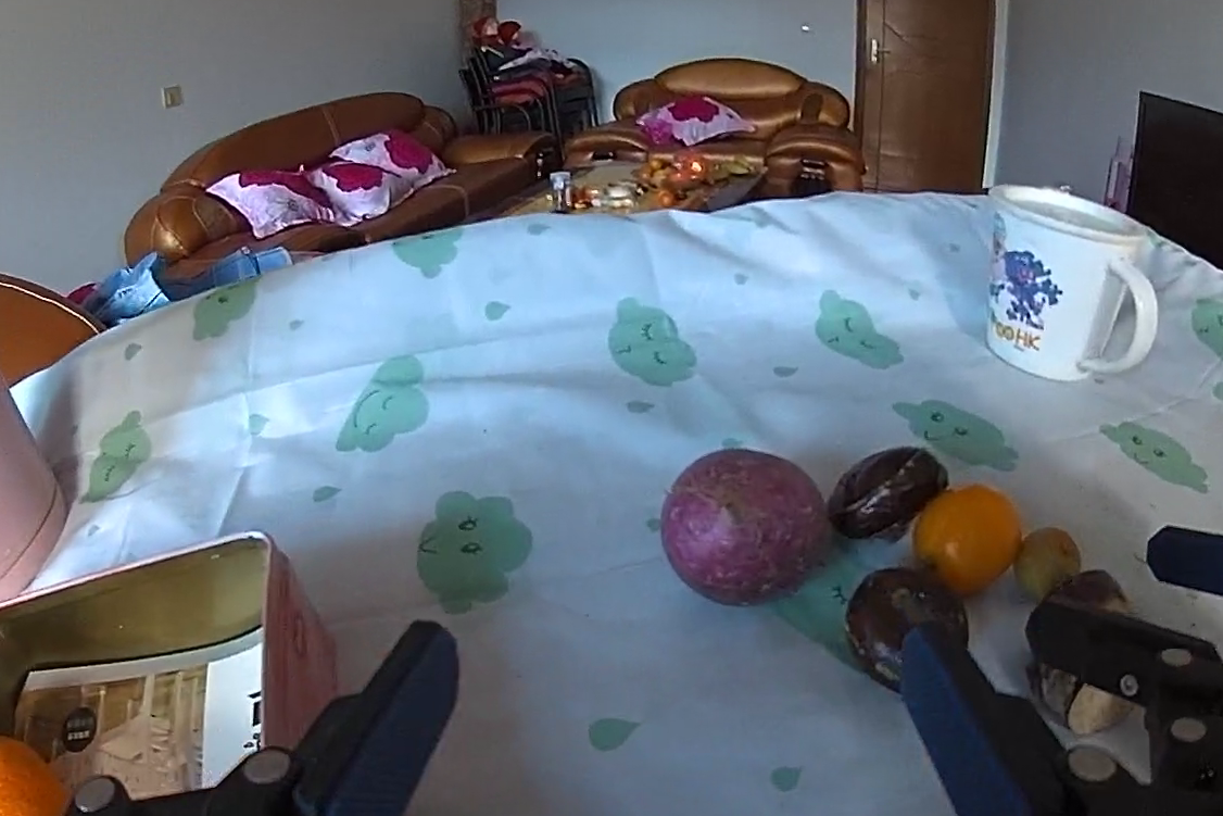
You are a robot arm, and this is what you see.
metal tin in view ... True.
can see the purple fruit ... True.
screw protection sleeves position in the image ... Can't see any screw protection sleeves.
